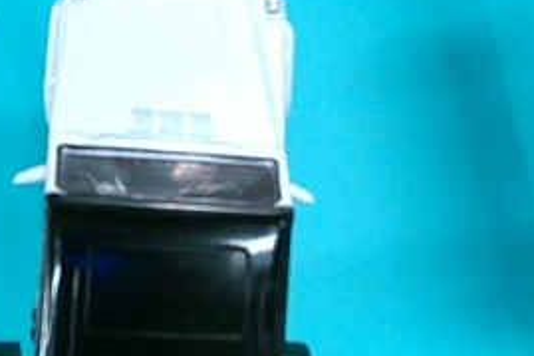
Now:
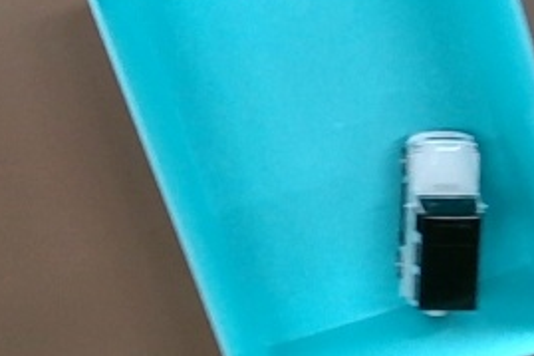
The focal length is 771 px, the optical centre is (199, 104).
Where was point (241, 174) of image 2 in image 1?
hidden
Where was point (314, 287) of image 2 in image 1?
out of view
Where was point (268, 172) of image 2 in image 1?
hidden
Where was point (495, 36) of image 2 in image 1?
out of view
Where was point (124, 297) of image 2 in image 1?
out of view
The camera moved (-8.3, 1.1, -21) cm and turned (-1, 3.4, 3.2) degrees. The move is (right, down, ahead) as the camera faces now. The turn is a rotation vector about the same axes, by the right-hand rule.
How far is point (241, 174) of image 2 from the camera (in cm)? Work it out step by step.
Same point in image 1: hidden, so can't triangulate
Depth by eye ≈ 58.6 cm
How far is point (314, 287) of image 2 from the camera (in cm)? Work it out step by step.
Same point in image 1: out of view, so can't triangulate
Depth by eye ≈ 60.0 cm
